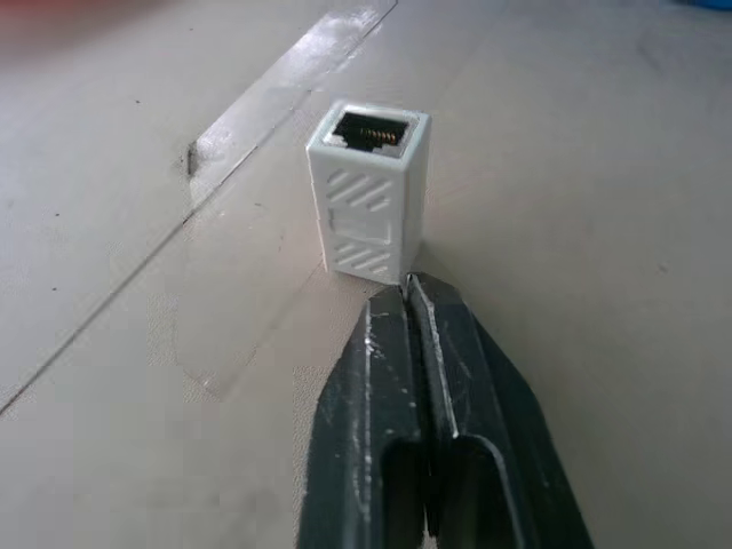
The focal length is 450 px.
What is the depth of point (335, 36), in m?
0.174
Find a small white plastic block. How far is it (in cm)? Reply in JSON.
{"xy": [367, 149], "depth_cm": 9.1}
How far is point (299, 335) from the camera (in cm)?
10.9
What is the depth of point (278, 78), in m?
0.160
